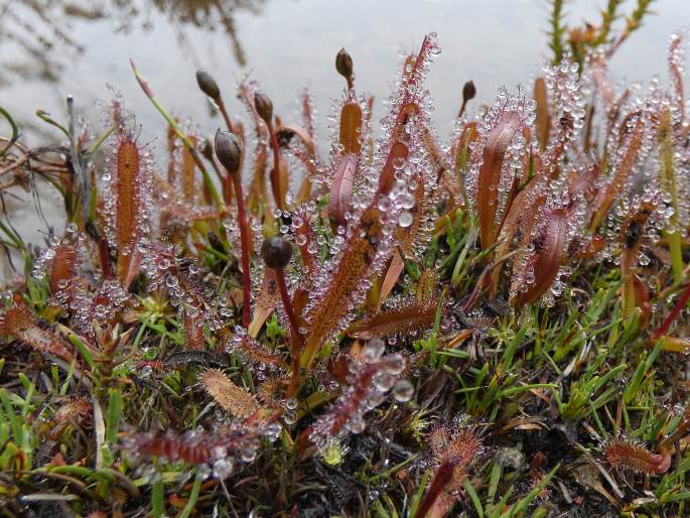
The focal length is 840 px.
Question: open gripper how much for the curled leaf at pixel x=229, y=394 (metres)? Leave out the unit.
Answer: 0.004

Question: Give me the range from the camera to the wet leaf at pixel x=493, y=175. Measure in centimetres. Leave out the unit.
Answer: 17.1

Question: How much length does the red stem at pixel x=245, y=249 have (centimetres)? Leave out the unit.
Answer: 2.9

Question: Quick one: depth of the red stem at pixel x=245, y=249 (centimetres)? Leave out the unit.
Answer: 16.0

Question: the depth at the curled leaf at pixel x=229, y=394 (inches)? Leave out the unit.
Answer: 5.8

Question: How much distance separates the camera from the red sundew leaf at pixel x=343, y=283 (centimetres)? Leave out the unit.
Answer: 14.4

